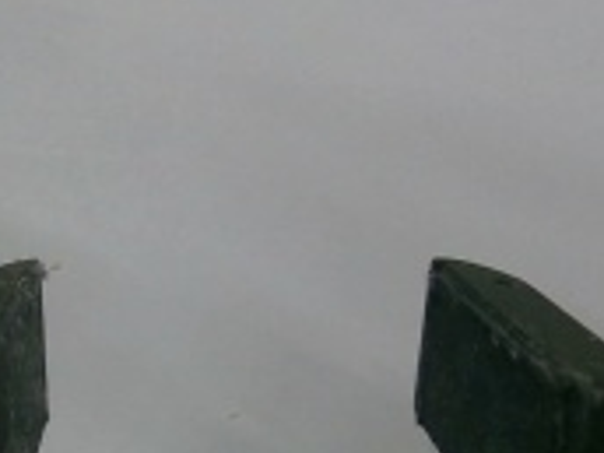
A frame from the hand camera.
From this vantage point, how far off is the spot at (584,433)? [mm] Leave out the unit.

70

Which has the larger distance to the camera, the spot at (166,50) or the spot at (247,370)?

spot at (166,50)

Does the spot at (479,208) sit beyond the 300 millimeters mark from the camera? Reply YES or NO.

NO.

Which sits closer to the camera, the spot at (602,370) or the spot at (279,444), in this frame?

spot at (602,370)

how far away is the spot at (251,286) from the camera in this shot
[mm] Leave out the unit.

183

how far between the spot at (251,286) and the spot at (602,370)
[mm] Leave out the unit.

116

